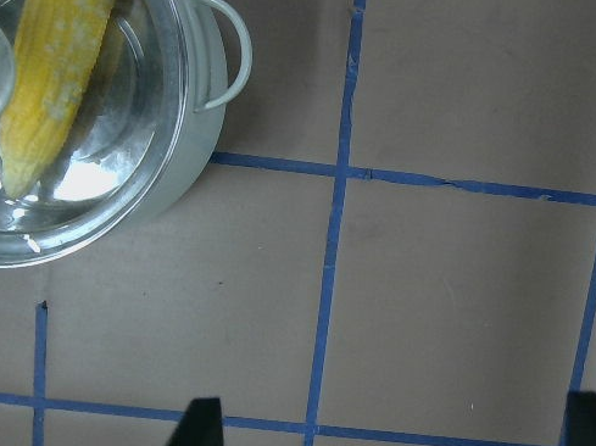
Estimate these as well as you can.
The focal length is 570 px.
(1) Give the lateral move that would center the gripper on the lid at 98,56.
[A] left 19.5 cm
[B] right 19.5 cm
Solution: A
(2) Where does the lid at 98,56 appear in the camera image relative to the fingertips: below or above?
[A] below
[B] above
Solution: B
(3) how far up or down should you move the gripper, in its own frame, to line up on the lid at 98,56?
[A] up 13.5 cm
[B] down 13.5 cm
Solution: A
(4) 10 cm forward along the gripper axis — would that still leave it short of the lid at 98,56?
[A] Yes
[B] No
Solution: A
